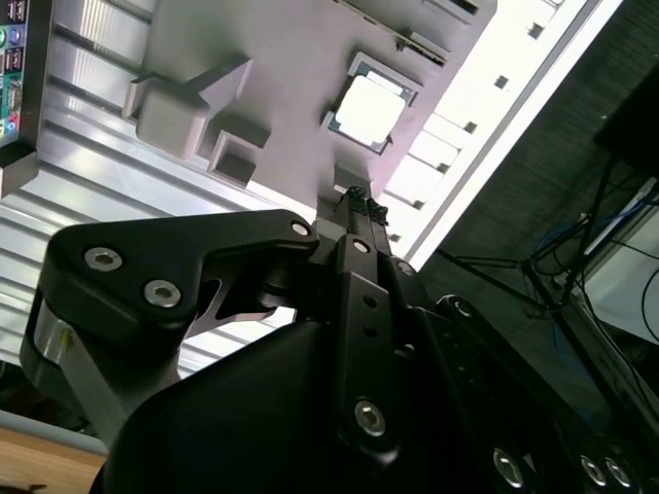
camera range to the spot at (601, 165) (centimetres): 119
the spot at (488, 156) z distance from camera (centimetres): 35
depth reading for the spot at (539, 145) (centimetres): 117
